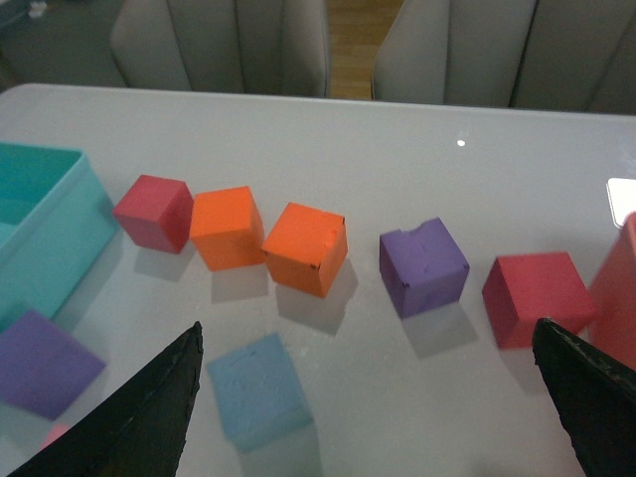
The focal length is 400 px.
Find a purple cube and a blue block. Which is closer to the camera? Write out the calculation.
Purple cube: at (424, 267), depth ≈ 33.7 cm
Blue block: at (261, 402), depth ≈ 28.1 cm
Compare the depths: 28.1 < 33.7
Closer: blue block
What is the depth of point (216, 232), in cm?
38.7
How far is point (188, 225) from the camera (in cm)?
46.2
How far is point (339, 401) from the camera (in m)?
0.341
